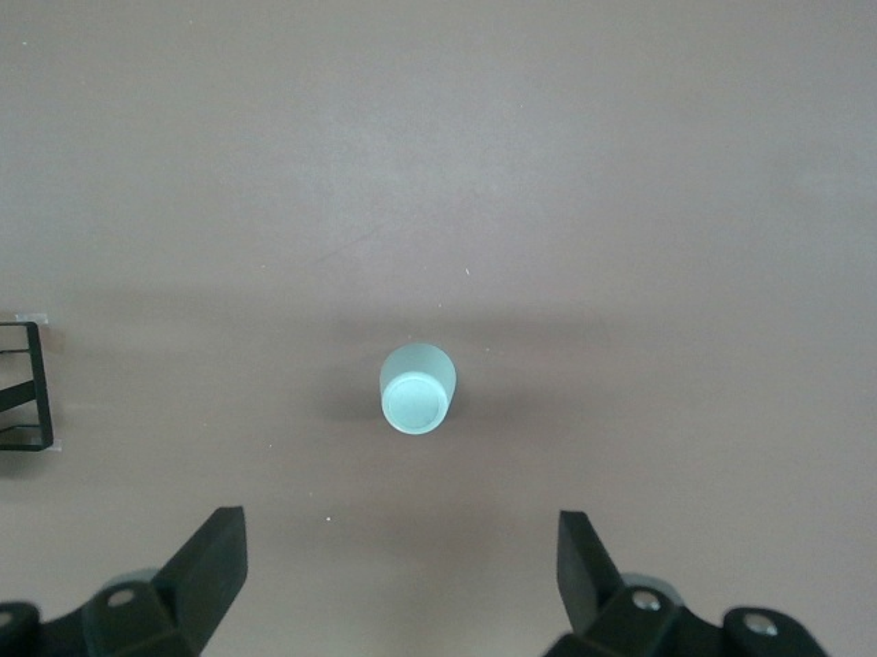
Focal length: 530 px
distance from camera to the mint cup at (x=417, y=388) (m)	0.45
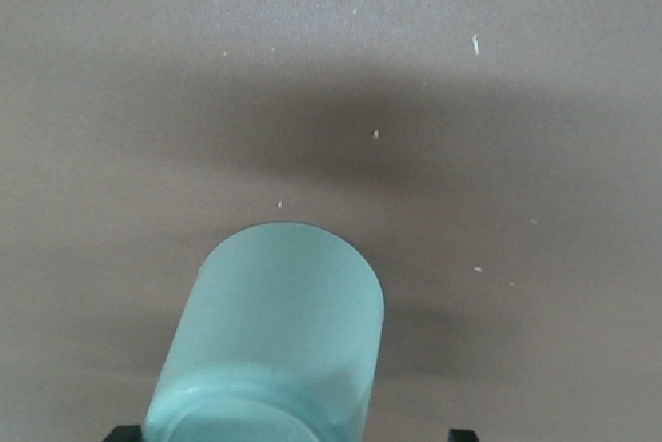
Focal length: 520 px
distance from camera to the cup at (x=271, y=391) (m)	0.12
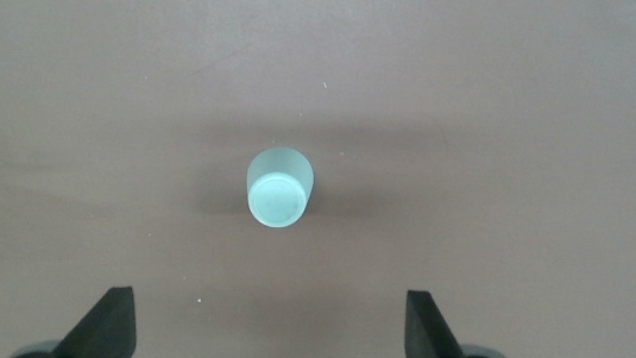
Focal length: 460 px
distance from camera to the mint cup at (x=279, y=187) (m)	0.44
